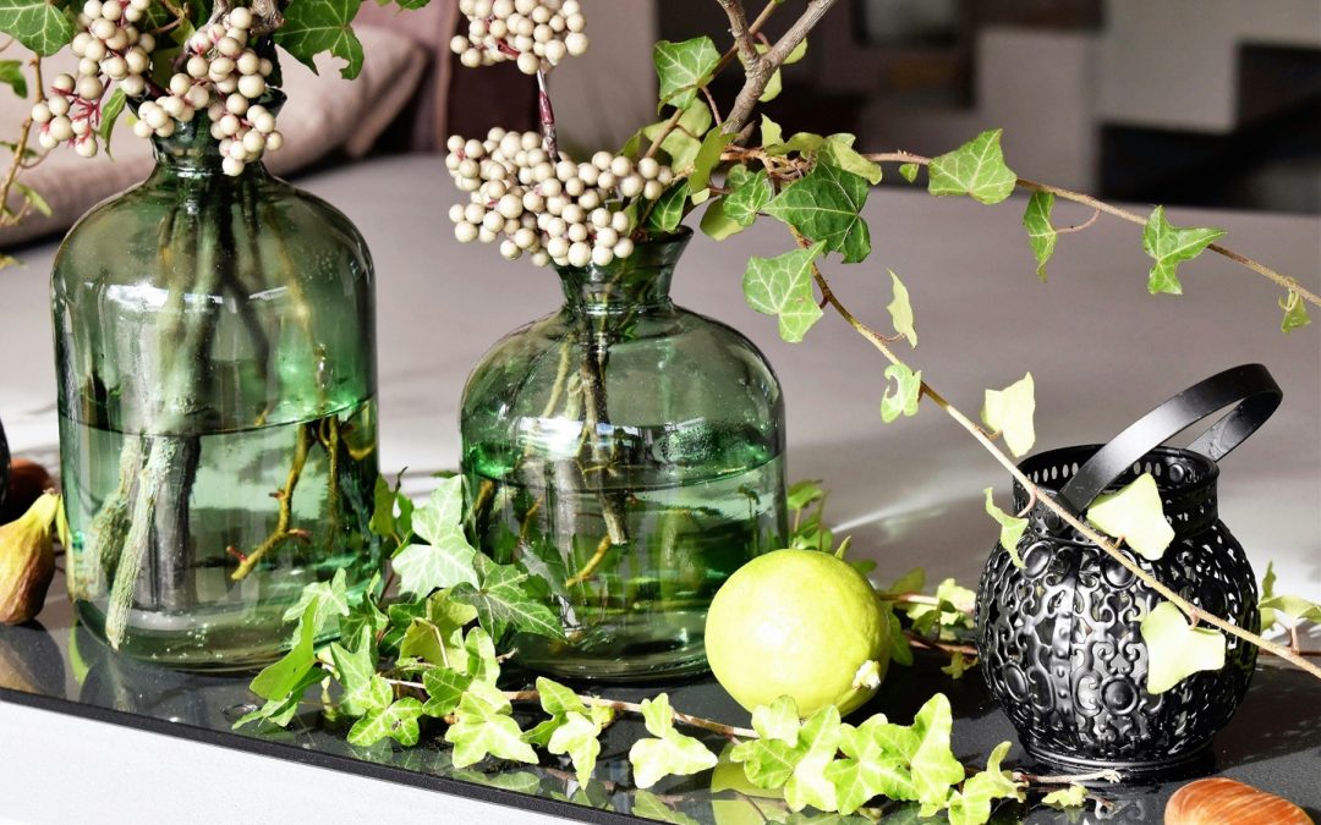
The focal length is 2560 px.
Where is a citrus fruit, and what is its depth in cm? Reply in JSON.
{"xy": [798, 632], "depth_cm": 86.4}
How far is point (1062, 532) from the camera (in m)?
0.83
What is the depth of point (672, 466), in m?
0.91
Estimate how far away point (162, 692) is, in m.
0.94
